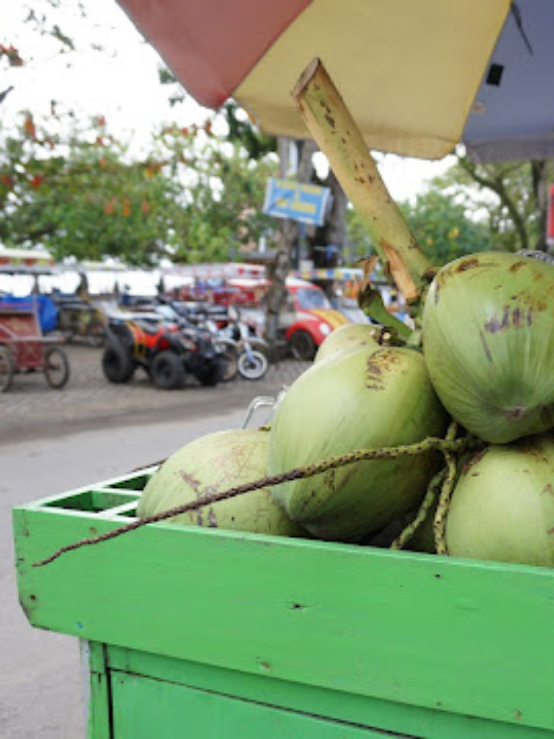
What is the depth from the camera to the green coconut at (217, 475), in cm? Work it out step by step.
Edge pixels: (136, 512), (298, 531)
True size parallel to the image plane ≈ 27.3 cm
Size in pixels = √((298 - 136)² + (531 - 512)²) = 163 px
Focal length ≈ 820 px
Depth = focal length × true size / size in pixels = 820 × 27.3 / 163 = 137.3 cm
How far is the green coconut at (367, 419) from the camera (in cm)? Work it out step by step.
Edge pixels: (358, 346), (356, 541)
True size parallel to the image plane ≈ 29.0 cm
Size in pixels = √((358 - 356)² + (541 - 346)²) = 195 px
Depth = focal length × true size / size in pixels = 820 × 29.0 / 195 = 121.9 cm
